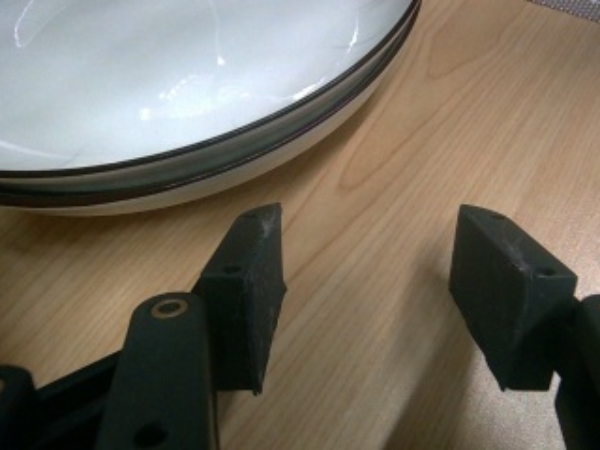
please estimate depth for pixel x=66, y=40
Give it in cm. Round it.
16 cm

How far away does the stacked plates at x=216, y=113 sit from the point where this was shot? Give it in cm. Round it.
13 cm

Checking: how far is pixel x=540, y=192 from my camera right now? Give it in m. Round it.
0.12 m

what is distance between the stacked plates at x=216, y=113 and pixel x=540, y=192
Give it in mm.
102 mm

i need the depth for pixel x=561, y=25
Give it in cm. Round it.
15 cm

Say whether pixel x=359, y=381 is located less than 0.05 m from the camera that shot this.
nope

